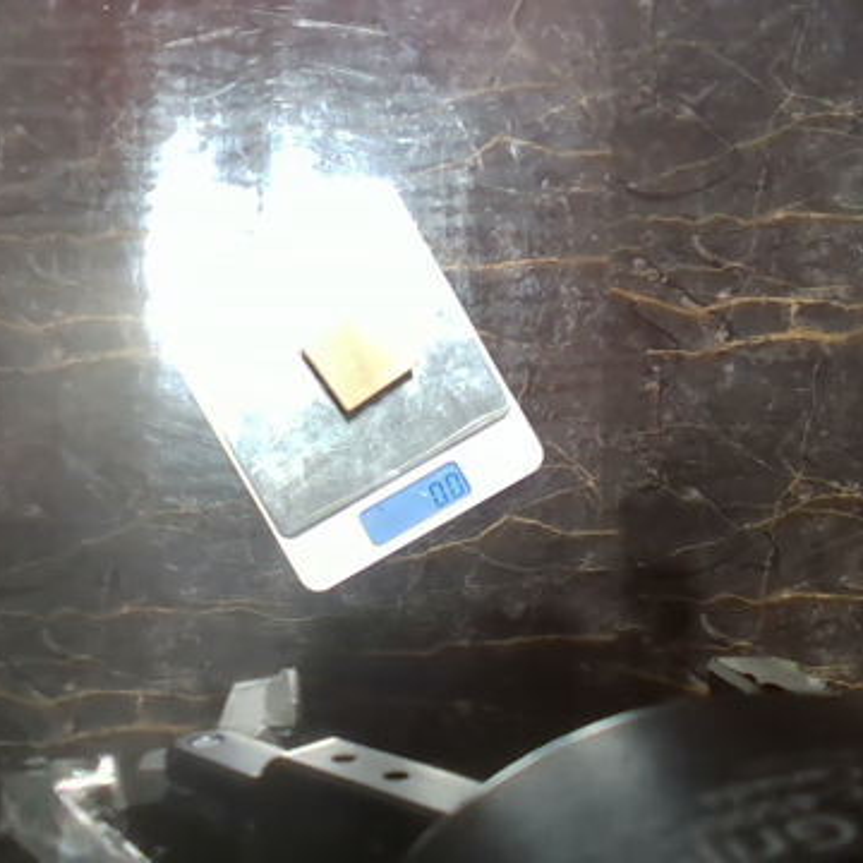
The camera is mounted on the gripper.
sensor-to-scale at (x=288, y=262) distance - 41.9 centimetres
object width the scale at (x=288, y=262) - 10.5 centimetres
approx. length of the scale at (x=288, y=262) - 17.3 centimetres
